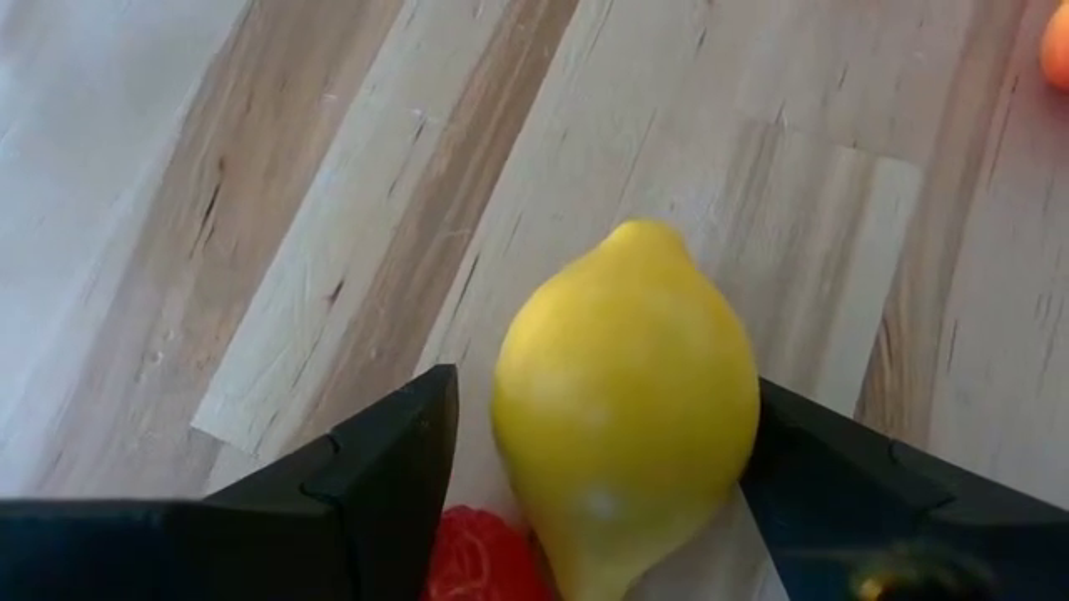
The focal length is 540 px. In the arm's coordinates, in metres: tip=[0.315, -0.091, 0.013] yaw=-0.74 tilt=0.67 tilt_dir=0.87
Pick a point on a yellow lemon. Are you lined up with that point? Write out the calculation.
Yellow lemon: at (622, 401)
Where the gripper would land if lowered vertically: (588, 399)
Error right in the picture ~ 0.003 m
Error up in the picture ~ -0.006 m
Picture right, in the arm's axes = (cos(yaw), sin(yaw)) = (cos(-0.74), sin(-0.74)) = (0.738, -0.674)
Picture up, in the arm's axes = (-sin(yaw), cos(yaw)) = (0.674, 0.738)
Move = error right * picture right + error up * picture up = 0.003 * (0.738, -0.674) + (-0.006) * (0.674, 0.738) = (-0.002, -0.006) m
New position = tip + move = (0.315, -0.091) + (-0.002, -0.006) = (0.313, -0.097) m
Length of the move = sqrt((-0.002)**2 + (-0.006)**2) = 0.006 m
Lined up (within 0.02 m)? 0.006 < 0.02, so yes
